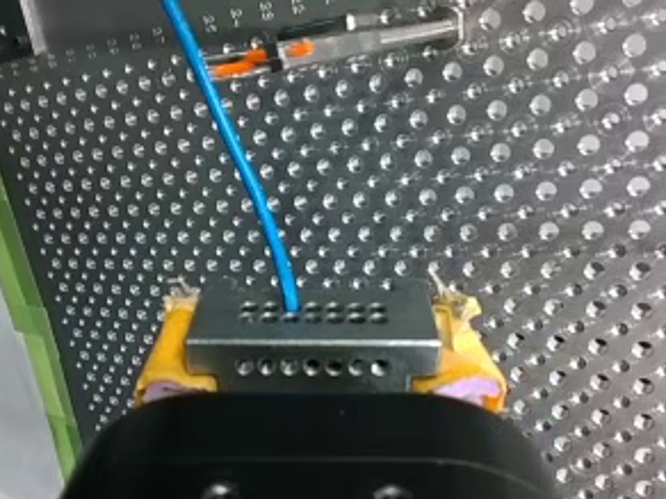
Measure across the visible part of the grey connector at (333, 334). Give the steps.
Physical span ≈ 4.2 cm
Edge pixels: (188, 334), (436, 334)
Span in pixels = 436 - 188 = 248 px
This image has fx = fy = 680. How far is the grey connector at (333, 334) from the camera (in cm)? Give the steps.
Depth = focal length × physical span / span in pixels = 680 × 4.2 / 248 = 11.5 cm
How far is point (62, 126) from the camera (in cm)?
48.6
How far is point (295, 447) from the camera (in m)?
0.080
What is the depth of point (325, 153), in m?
0.384
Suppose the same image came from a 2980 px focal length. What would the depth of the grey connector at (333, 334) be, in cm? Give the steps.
Depth = focal length × physical span / span in pixels = 2980 × 4.2 / 248 = 50.5 cm
